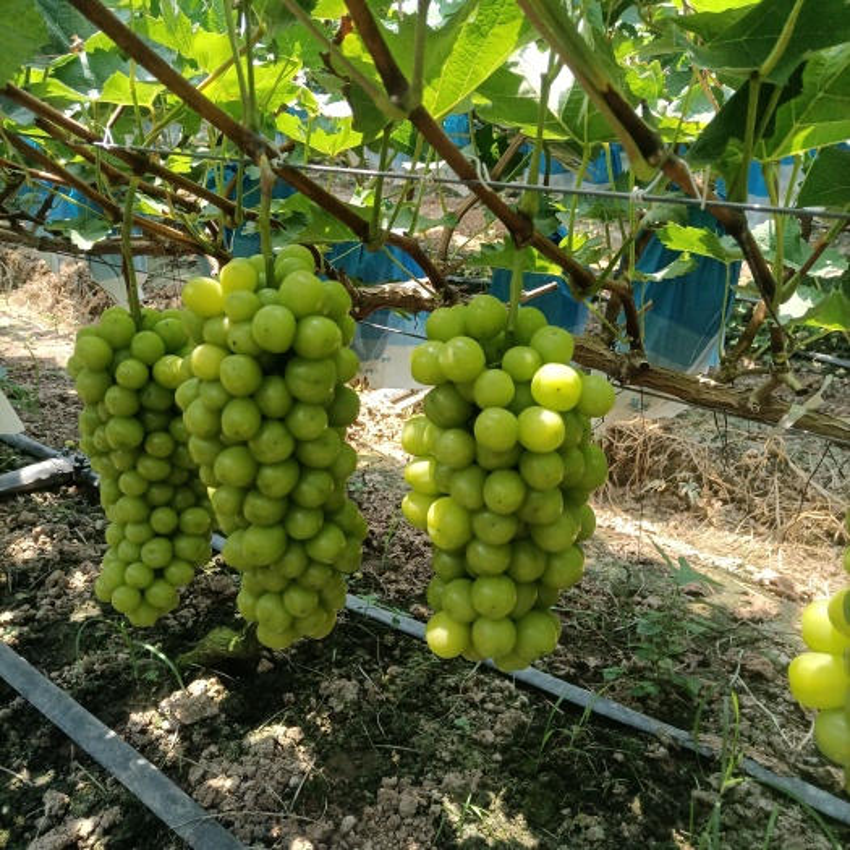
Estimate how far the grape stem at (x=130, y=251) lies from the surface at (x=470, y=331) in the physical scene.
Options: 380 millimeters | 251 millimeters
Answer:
251 millimeters
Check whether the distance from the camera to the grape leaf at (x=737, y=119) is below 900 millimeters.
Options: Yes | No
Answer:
Yes
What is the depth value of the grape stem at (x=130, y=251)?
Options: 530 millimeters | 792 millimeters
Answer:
792 millimeters
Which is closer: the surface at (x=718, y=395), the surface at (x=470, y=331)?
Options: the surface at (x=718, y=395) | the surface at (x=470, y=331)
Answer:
the surface at (x=470, y=331)
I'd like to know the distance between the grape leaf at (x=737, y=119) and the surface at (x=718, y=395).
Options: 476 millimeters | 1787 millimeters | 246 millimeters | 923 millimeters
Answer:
246 millimeters
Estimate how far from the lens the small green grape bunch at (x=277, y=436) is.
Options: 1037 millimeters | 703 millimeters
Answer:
703 millimeters
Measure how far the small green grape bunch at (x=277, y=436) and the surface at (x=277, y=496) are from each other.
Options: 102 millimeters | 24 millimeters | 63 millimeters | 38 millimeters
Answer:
38 millimeters
